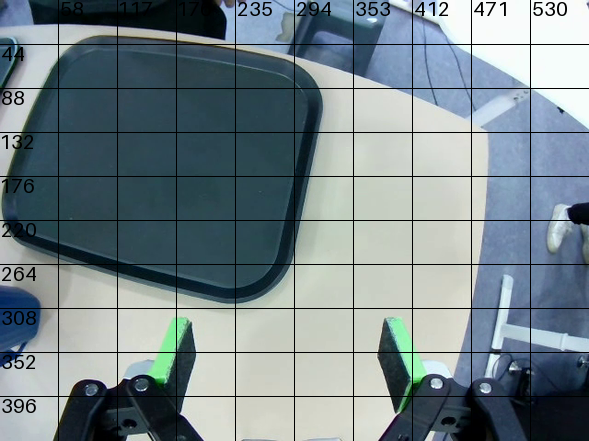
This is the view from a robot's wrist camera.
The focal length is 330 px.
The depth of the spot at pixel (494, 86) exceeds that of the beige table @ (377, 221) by 1.107 m.
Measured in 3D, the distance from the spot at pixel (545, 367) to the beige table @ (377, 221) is 1.743 m.
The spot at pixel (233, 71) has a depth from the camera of 0.346 m.
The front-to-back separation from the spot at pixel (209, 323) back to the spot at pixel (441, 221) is 0.050 m.
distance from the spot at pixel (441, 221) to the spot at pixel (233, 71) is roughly 0.296 m
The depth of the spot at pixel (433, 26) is 1.455 m.
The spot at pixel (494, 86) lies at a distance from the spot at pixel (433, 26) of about 0.468 m.
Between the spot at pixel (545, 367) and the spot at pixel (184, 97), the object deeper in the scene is the spot at pixel (545, 367).
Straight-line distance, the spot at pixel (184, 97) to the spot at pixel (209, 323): 0.242 m.
